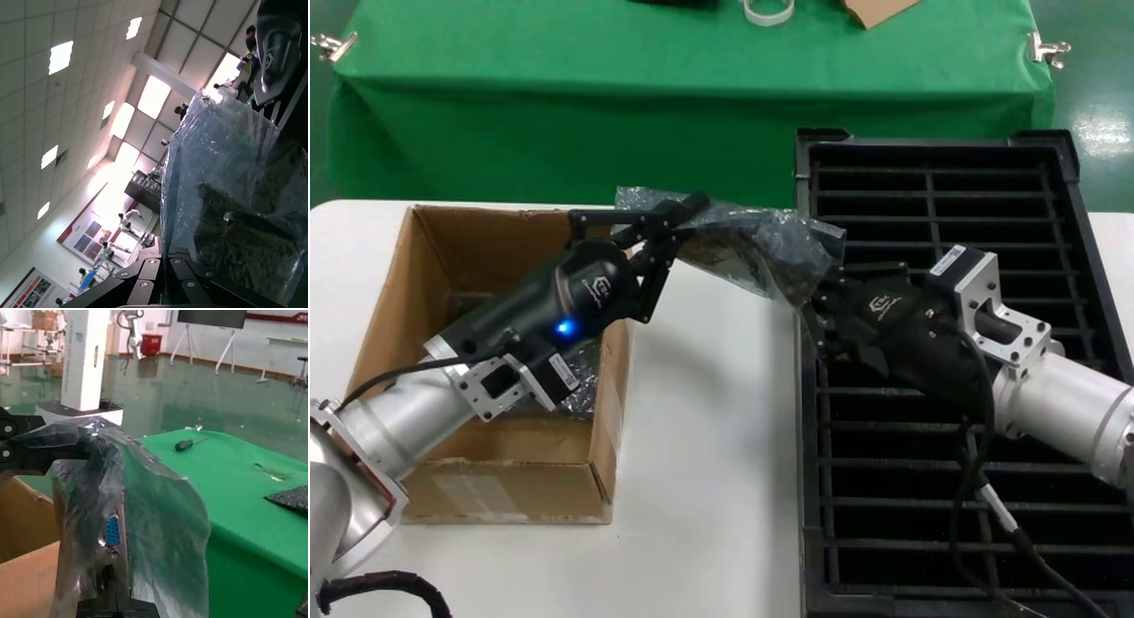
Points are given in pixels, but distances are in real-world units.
direct distance the point at (203, 330)–the point at (217, 482): 21.8 ft
larger camera distance the point at (217, 482) or the point at (203, 330): The point at (203, 330)
distance camera to the point at (203, 364): 24.5 ft
camera depth of the point at (12, 604): 1.2 ft
distance from the point at (103, 407) to the point at (203, 364): 14.8 ft
